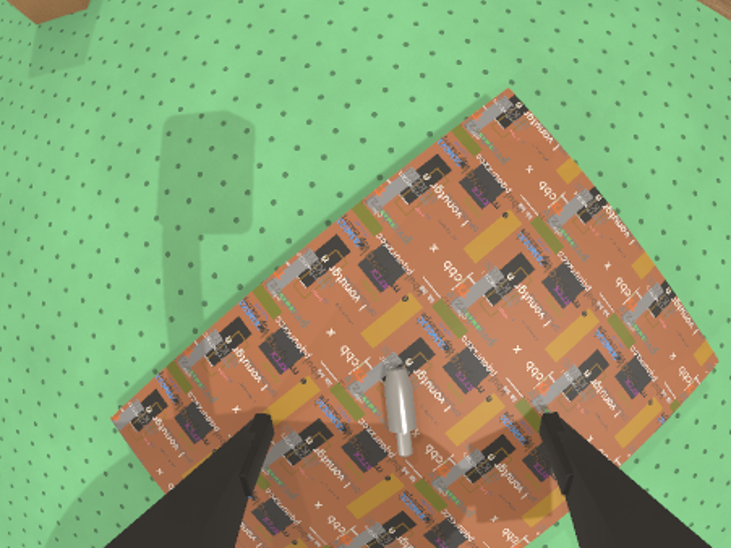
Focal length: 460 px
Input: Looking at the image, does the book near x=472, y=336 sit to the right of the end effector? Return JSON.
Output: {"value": true}
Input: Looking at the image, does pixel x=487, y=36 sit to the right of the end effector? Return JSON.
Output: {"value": true}
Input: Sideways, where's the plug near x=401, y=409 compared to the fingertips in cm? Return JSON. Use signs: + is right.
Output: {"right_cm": -0.2}
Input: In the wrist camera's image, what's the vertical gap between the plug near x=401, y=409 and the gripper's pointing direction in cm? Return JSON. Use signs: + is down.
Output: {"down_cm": -1.1}
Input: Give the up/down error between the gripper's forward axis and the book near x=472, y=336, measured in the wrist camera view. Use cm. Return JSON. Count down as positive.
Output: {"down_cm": -3.1}
